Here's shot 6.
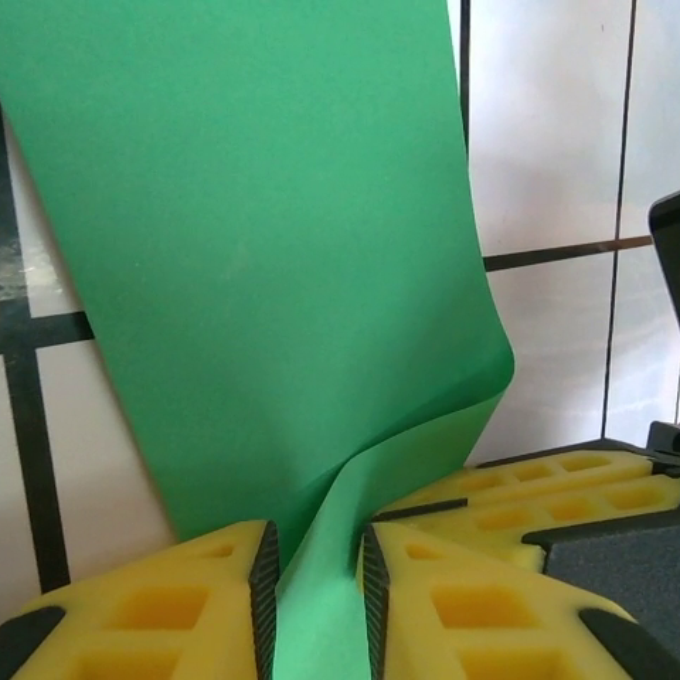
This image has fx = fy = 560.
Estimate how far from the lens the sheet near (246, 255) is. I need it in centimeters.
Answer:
The sheet near (246, 255) sits about 9.2 cm away.
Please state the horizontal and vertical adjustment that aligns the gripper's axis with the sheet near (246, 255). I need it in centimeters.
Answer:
Shift 1.3 cm to the left and 4.4 cm up.
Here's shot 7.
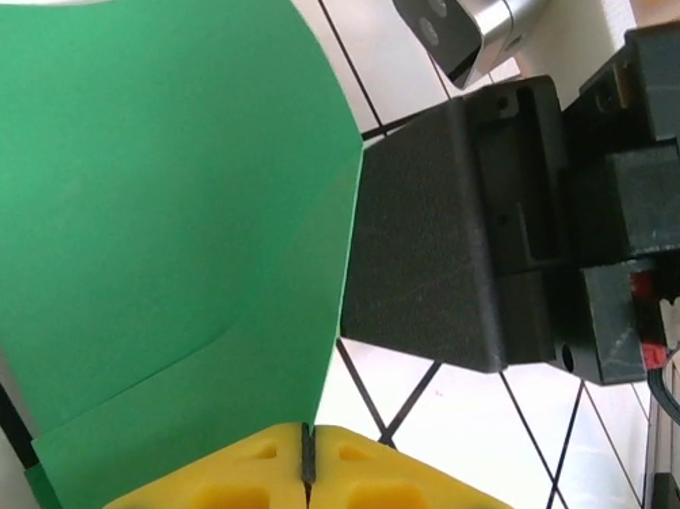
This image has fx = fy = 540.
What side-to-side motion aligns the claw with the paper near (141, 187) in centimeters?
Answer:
I'd say 4.2 cm to the left.
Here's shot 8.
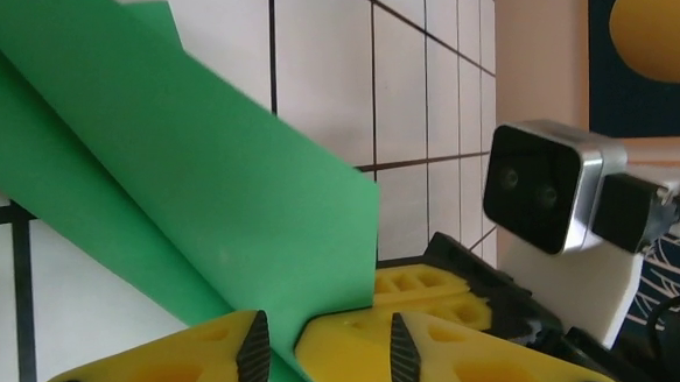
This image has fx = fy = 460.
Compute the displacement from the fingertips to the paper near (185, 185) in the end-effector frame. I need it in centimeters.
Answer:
Approximately 3.4 cm to the left, 2.0 cm up and 2.5 cm forward.
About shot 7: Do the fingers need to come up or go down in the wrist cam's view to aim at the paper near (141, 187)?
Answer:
Needs to go up.
